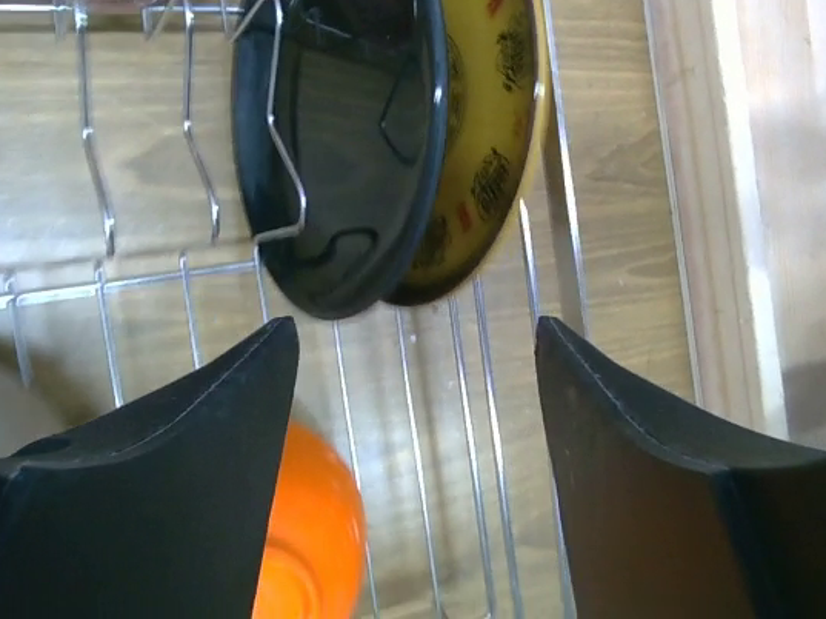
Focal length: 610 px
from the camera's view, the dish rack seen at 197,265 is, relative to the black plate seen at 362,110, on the left.
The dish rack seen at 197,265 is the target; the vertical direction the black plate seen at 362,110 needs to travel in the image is down.
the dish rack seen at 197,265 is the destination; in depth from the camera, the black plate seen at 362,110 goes farther
